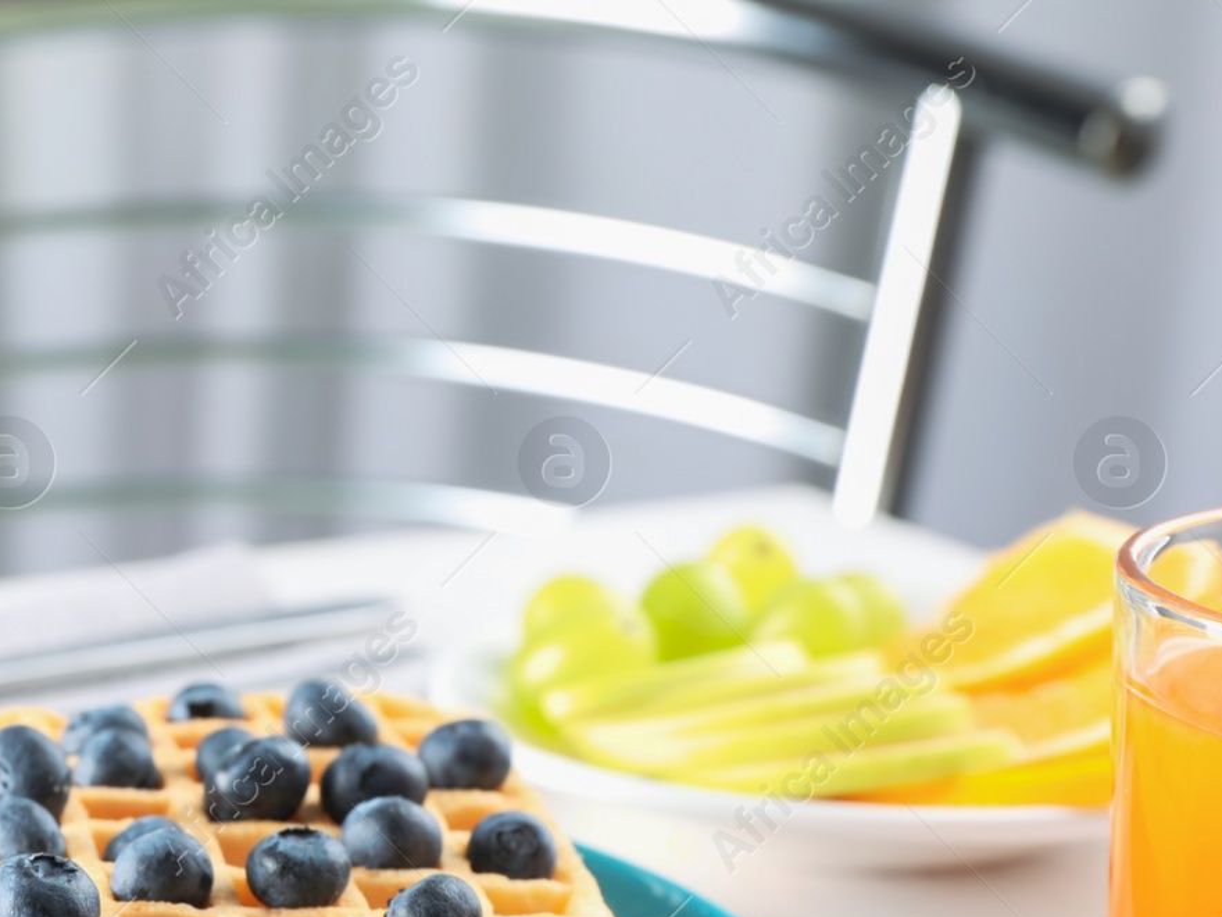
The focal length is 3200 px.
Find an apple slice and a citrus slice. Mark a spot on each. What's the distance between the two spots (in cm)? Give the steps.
Apple slice: pixel (794, 737), depth ≈ 59.0 cm
Citrus slice: pixel (1028, 607), depth ≈ 63.8 cm
Offset in the image plane ≈ 6.0 cm
Depth offset = 63.8 - 59.0 = 4.8 cm
Straight-line distance = √(offset in the image plane² + depth offset²) = √(6.0² + 4.8²) = 7.7 cm
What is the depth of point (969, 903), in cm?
57.8
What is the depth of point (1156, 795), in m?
0.45
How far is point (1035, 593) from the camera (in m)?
0.64
